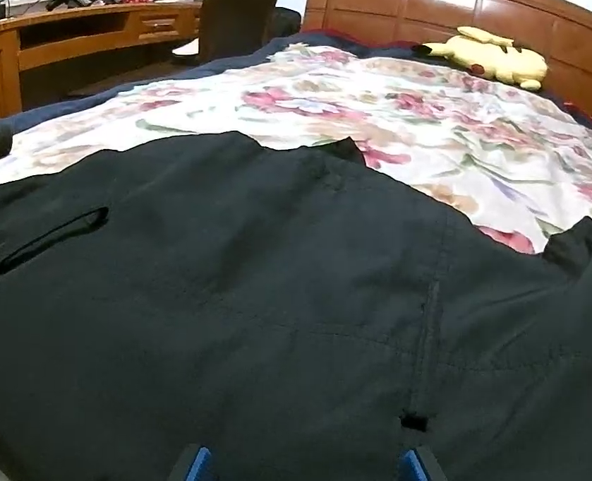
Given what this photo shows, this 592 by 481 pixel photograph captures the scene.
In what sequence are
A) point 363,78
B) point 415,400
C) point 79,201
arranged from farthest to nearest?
point 363,78
point 79,201
point 415,400

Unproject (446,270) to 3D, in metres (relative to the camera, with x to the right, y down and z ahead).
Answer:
(0.080, 0.014, 0.224)

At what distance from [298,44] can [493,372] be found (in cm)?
163.2

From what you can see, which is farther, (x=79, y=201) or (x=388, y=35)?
(x=388, y=35)

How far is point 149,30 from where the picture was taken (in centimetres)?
157.4

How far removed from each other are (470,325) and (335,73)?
3.776 ft

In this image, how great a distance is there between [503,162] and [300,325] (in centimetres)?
50.8

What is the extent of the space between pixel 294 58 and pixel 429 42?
602mm

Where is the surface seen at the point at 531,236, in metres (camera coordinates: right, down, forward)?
(0.218, -0.014, 0.370)

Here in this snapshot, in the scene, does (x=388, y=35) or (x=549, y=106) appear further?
(x=388, y=35)

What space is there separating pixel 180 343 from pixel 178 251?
6.9 centimetres

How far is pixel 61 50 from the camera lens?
121.3cm

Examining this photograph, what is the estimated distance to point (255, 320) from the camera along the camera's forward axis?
177 mm

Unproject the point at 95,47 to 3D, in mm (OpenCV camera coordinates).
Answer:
(-696, -729, 1352)

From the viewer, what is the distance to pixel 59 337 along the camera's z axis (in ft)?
0.49

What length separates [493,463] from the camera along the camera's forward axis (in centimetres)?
11.7

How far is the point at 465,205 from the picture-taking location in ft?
1.33

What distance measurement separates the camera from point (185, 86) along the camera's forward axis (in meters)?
0.92

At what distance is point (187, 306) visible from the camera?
7.05 inches

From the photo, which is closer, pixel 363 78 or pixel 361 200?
pixel 361 200

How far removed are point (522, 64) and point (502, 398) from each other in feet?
5.22

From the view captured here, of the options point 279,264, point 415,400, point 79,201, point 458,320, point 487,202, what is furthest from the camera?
point 487,202

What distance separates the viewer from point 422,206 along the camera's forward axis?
0.30m
